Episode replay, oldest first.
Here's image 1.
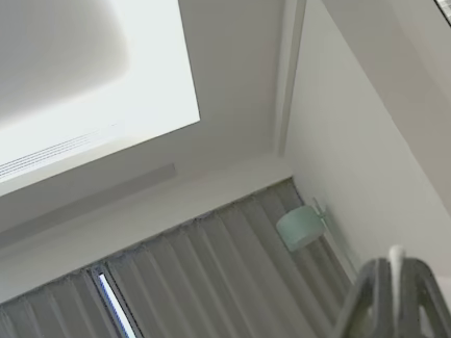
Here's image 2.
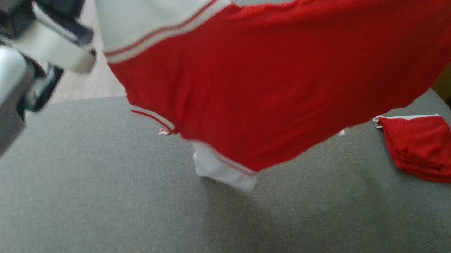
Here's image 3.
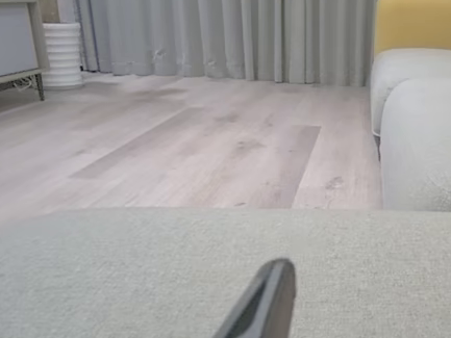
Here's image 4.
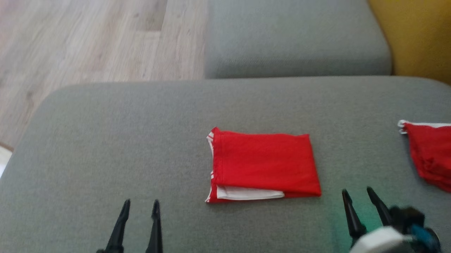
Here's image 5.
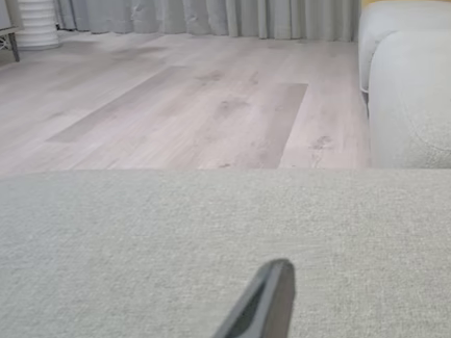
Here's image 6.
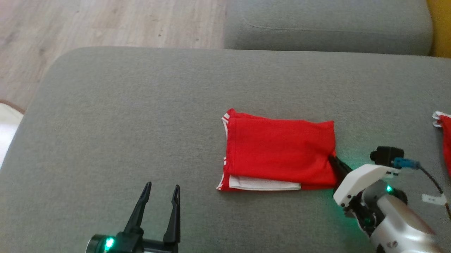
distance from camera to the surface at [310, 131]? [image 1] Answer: 3.13 meters
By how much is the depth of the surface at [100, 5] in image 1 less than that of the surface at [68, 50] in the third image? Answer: 0.85 meters
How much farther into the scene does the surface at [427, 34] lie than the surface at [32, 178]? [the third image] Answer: 0.82 meters
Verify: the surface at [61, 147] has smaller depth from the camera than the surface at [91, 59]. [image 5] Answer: Yes
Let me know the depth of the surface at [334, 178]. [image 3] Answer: 1.71 meters
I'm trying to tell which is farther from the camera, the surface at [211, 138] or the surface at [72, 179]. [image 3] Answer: The surface at [211, 138]
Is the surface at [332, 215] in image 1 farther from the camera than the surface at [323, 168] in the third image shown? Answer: Yes
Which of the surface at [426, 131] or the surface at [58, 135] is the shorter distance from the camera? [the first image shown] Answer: The surface at [426, 131]
